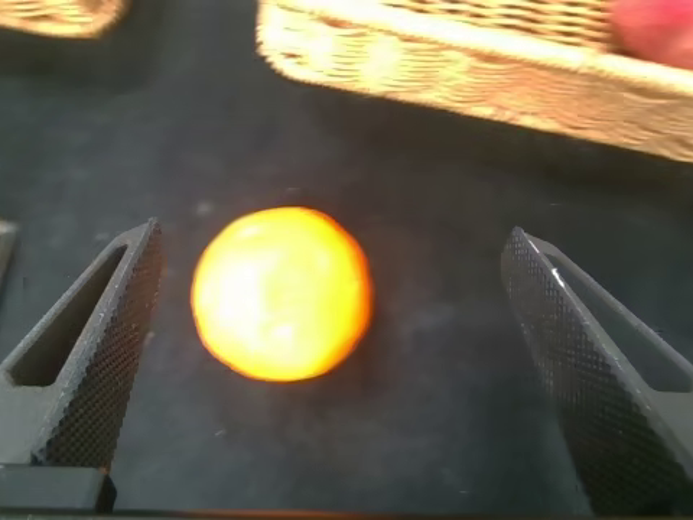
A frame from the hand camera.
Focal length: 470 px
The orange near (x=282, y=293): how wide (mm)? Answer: ~69 mm.
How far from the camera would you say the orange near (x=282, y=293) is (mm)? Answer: ~167 mm.
